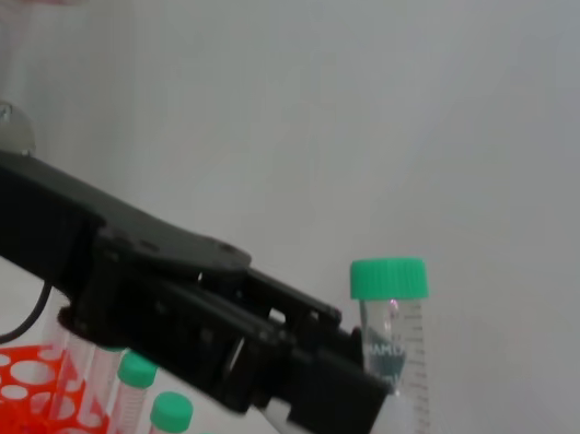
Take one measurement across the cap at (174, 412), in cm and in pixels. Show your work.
Real span ~ 2.1 cm
Opposite edges: (152, 408), (190, 416)
Span in pixels = sqrt((190 - 152)**2 + (416 - 408)**2) = 39 px
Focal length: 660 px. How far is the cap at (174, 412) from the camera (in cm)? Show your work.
Depth = focal length * real span / span in pixels = 660 * 2.1 / 39 = 35.5 cm
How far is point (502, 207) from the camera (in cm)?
41.9
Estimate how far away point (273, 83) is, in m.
0.596
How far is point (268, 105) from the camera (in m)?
0.600
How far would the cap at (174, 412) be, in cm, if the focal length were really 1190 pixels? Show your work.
Depth = focal length * real span / span in pixels = 1190 * 2.1 / 39 = 64.1 cm
